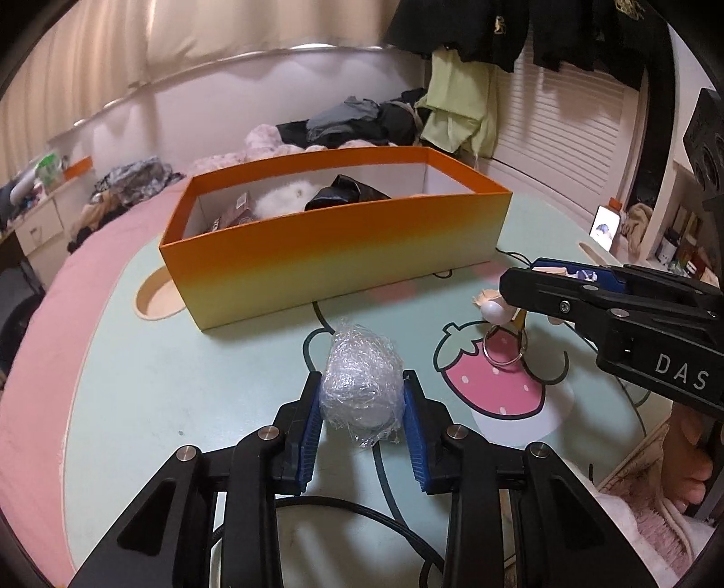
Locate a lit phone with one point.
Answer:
[605,227]

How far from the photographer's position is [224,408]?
0.126m

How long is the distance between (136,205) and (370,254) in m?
1.324

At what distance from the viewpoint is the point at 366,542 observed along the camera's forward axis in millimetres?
86

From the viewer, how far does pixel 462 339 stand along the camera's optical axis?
163mm

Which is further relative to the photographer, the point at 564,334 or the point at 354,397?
the point at 564,334

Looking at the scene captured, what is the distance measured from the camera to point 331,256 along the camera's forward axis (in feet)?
0.517

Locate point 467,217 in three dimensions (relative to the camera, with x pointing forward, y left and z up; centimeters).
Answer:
(17.4, -7.1, 6.2)

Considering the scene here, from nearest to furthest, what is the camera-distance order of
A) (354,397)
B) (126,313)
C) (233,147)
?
(354,397) → (126,313) → (233,147)

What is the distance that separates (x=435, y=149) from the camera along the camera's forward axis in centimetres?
104.0

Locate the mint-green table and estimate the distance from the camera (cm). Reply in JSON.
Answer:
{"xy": [180, 383], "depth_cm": 13.4}

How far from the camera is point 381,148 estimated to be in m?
0.238

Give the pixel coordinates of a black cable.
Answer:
(354, 506)

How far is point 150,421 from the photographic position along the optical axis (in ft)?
0.375

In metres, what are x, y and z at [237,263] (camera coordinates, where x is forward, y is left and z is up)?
(0.137, 0.067, 0.024)

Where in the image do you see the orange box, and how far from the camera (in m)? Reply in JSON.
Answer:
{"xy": [334, 253], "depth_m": 0.156}

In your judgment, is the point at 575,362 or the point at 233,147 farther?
the point at 233,147

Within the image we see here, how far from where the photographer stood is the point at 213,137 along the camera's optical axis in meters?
1.003

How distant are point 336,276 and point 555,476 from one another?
0.152m

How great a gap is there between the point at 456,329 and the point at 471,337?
0.011 meters

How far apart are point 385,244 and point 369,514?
0.475 ft
